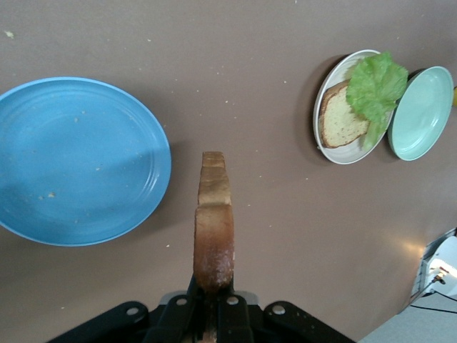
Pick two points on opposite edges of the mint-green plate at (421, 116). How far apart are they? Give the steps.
Real size ~ 20.0 cm
Edge pixels: (402, 159), (442, 67)
Size in pixels = sqrt((442 - 402)**2 + (159 - 67)**2) = 100 px
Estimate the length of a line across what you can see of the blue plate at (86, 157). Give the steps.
Real size ~ 19.7 cm
Edge pixels: (85, 78), (85, 244)
Size in pixels = 244 - 78 = 166 px
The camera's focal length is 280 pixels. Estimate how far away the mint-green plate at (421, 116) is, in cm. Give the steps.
Depth = focal length * real size / size in pixels = 280 * 20.0 / 100 = 56.0 cm
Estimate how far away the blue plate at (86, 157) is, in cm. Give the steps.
Depth = focal length * real size / size in pixels = 280 * 19.7 / 166 = 33.2 cm
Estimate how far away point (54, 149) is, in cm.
30.5
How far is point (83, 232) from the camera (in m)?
0.34
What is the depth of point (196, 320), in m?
0.12
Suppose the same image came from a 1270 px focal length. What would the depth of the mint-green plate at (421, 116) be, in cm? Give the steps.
Depth = focal length * real size / size in pixels = 1270 * 20.0 / 100 = 254.0 cm
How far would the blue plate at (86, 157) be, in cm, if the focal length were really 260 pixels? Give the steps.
Depth = focal length * real size / size in pixels = 260 * 19.7 / 166 = 30.9 cm
